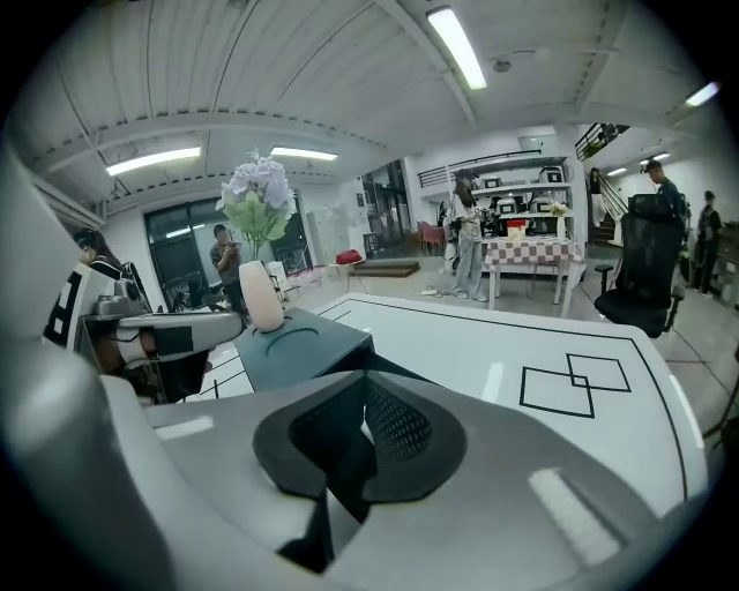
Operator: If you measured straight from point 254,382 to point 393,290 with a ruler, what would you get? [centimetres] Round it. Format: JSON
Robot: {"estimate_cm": 291}
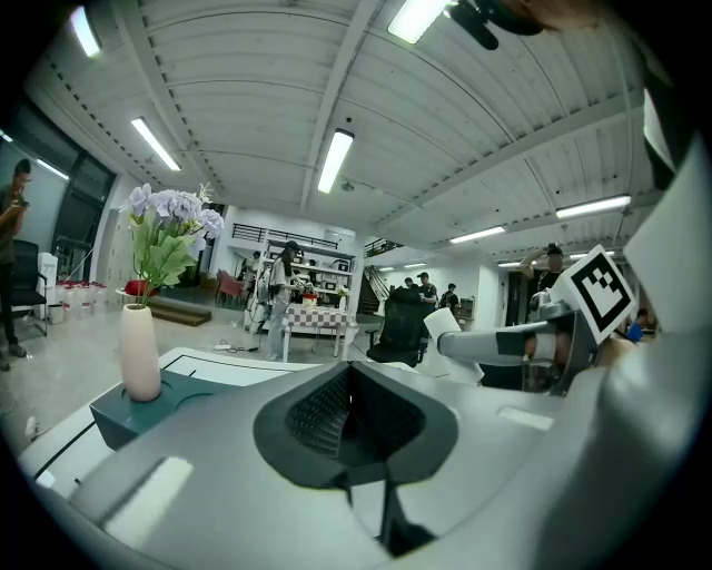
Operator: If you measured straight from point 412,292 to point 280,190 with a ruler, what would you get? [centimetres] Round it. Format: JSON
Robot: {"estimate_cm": 319}
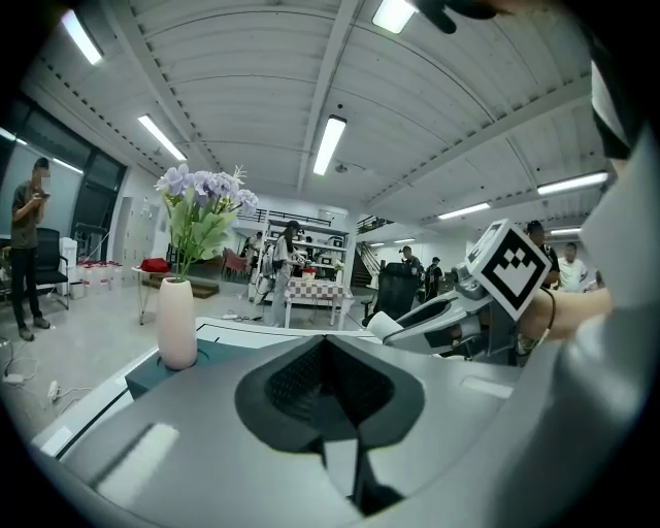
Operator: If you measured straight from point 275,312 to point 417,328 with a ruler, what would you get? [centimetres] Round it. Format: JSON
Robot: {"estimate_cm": 213}
